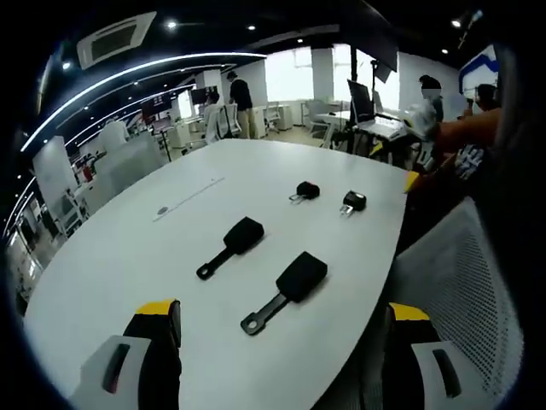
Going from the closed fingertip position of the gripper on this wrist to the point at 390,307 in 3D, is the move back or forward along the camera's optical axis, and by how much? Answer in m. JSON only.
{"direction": "back", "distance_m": 0.033}

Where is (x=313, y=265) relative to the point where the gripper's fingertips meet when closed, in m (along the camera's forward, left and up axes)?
(0.143, -0.044, -0.012)

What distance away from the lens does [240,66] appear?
378.5 cm

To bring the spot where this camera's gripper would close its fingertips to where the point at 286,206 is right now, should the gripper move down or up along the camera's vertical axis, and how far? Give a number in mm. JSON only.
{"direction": "up", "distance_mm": 85}

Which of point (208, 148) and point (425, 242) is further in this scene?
point (208, 148)

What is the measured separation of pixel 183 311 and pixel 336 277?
254mm

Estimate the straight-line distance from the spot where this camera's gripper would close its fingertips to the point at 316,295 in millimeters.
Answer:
156

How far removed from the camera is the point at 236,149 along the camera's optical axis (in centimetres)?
80.7

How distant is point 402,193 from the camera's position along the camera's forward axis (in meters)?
0.457

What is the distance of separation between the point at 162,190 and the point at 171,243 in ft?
1.011

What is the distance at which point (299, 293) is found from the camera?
0.239 meters

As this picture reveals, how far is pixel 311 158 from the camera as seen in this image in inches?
25.99

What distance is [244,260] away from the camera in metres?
0.309

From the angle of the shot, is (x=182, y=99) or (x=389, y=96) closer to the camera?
(x=389, y=96)

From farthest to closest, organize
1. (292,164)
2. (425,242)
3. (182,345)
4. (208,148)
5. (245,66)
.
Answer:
(245,66) → (208,148) → (292,164) → (425,242) → (182,345)

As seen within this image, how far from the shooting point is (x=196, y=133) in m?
3.491

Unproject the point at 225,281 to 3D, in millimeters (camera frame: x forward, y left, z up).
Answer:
(276, 92, -106)

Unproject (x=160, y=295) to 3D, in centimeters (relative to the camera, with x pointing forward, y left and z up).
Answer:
(24.7, 21.4, -13.8)

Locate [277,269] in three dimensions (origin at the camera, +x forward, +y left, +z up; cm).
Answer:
(29.3, 0.6, -8.7)

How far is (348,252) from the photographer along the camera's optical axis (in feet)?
1.017

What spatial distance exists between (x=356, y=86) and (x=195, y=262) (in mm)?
921

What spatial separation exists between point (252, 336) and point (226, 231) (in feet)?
0.728

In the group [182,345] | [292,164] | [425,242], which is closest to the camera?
[182,345]

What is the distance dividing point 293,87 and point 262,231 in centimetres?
471.1

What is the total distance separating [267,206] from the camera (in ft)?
1.412

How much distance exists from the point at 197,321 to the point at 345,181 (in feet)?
1.668

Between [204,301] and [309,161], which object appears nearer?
[204,301]
